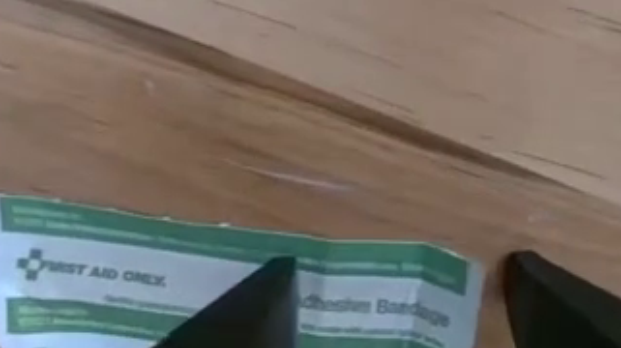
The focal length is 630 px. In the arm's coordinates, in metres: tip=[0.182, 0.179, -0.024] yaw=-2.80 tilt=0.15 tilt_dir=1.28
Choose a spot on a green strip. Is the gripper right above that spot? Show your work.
Green strip: pixel (335, 258)
Spot straight below the gripper: (414, 276)
Gap right in the picture ≈ -0.012 m
Gap up in the picture ≈ 0.012 m
Picture right, in the arm's axes = (cos(yaw), sin(yaw)) = (cos(-2.80), sin(-2.80)) = (-0.942, -0.335)
Picture up, in the arm's axes = (-sin(yaw), cos(yaw)) = (0.335, -0.942)
Move = gap right × picture right + gap up × picture up = -0.012 × (-0.942, -0.335) + 0.012 × (0.335, -0.942) = (0.015, -0.007) m
Goal = tip + move = (0.182, 0.179) + (0.015, -0.007) = (0.197, 0.172) m
Distance to move = √(0.015² + (-0.007)²) = 0.017 m
Lined up (within 0.02 m)? 0.017 < 0.02, so yes
